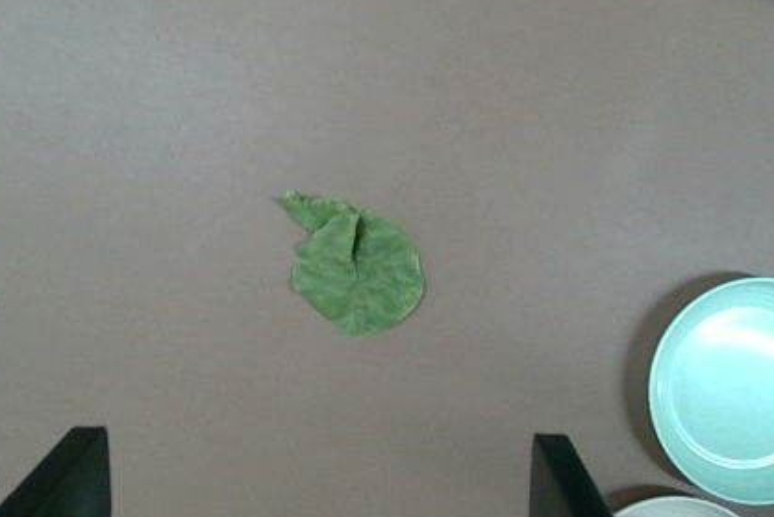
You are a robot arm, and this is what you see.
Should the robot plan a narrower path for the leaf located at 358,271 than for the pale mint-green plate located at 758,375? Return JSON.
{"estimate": "yes"}

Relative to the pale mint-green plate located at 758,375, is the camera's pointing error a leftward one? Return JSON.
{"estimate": "yes"}

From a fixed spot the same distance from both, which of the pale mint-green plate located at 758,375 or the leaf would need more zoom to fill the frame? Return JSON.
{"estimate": "the leaf"}

